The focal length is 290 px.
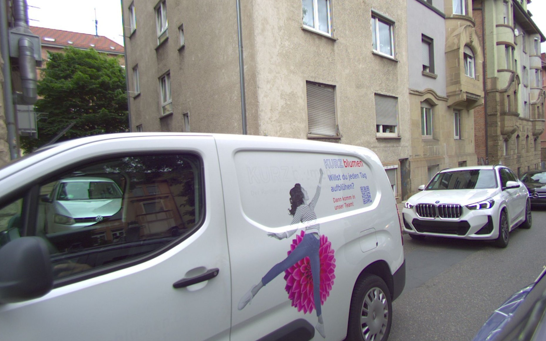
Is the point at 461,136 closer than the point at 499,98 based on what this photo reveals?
Yes

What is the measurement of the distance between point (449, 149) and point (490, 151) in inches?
378

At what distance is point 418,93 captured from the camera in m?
13.6

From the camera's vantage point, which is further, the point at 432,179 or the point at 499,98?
the point at 499,98

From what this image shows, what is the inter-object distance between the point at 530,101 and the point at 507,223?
32389mm

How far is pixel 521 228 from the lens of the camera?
289 inches

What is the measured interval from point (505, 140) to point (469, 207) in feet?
73.5

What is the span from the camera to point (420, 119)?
13.8 m

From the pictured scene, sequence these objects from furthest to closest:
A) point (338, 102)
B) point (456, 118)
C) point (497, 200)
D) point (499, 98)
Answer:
point (499, 98)
point (456, 118)
point (338, 102)
point (497, 200)

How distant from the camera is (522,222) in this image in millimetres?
7014

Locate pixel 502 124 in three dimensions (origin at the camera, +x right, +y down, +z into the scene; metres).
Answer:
(17.25, -3.32, 22.27)

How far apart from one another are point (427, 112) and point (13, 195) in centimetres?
1783

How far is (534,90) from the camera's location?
98.6 feet

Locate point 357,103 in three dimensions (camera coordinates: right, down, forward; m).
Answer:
(3.01, -2.33, 10.52)

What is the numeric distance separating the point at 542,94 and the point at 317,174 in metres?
39.7

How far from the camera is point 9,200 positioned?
2171mm

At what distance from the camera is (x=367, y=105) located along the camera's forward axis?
1095cm

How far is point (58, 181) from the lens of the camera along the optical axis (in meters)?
1.21

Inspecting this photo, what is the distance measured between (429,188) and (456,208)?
4.79 ft

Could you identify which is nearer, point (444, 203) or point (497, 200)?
point (497, 200)

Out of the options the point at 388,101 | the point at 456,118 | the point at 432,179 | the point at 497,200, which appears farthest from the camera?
the point at 456,118

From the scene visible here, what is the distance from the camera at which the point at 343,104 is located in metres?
10.0

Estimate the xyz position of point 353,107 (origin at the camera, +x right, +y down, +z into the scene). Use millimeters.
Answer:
(2855, -2146, 10400)
